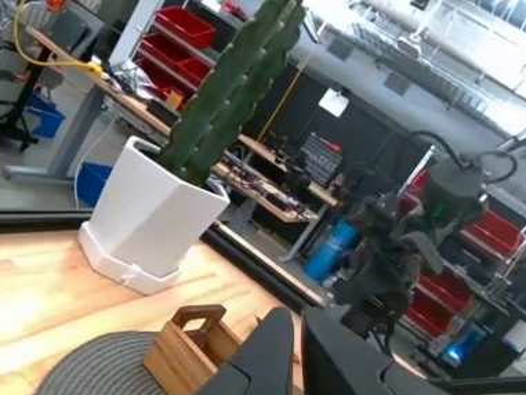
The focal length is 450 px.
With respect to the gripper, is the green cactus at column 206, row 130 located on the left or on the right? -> From what I can see, left.
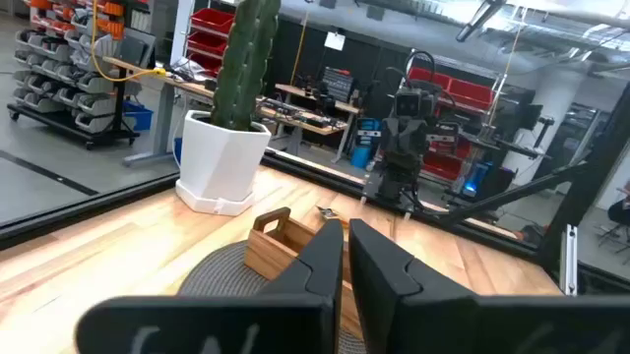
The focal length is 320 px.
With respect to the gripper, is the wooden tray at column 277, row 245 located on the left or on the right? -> From what I can see, left.
